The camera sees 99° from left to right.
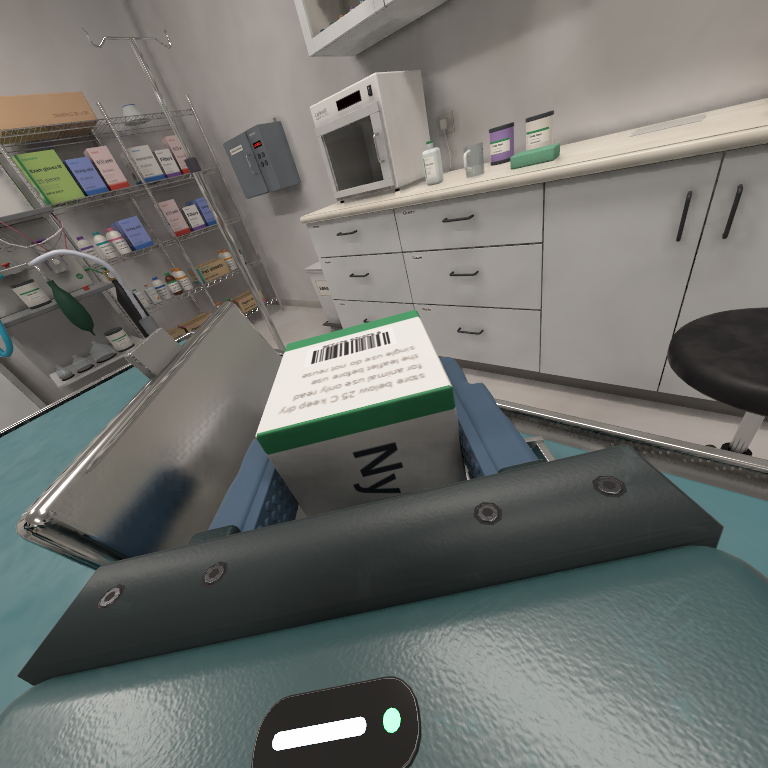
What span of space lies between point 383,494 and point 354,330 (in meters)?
0.07

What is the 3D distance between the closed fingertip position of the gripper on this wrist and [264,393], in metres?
0.09

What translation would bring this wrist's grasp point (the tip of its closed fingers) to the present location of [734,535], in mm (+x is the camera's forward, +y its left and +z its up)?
(23, -194, -76)

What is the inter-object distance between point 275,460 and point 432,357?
59 millimetres

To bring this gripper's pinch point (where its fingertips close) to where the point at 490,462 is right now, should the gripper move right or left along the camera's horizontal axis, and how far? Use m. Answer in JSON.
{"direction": "right", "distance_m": 0.034}

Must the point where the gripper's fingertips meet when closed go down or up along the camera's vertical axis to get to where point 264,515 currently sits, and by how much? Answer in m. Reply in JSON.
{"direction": "down", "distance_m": 0.032}

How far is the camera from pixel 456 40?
1.40 meters

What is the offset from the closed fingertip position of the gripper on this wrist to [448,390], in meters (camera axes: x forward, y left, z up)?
(-0.061, -0.024, 0.003)

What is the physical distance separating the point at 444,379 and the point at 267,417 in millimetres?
55

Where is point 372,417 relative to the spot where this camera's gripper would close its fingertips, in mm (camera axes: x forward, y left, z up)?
(-58, -3, -4)

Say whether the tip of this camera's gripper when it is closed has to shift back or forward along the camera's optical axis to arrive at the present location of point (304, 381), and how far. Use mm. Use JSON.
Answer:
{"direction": "back", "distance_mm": 39}

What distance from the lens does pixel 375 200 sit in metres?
1.45

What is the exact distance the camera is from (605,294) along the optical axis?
109.5 cm

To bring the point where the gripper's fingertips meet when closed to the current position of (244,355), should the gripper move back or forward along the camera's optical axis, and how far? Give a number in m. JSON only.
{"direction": "forward", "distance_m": 0.054}

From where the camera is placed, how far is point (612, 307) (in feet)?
3.62

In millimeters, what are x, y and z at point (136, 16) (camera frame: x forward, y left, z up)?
(2391, 1810, 2688)

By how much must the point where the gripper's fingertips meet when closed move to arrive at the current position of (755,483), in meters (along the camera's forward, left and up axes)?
(0.050, -0.236, -0.056)

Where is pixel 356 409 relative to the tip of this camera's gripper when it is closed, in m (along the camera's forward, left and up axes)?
(-0.059, 0.002, -0.002)

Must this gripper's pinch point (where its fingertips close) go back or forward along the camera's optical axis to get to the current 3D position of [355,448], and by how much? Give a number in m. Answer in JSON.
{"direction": "back", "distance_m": 0.052}

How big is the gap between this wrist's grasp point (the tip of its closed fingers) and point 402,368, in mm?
50
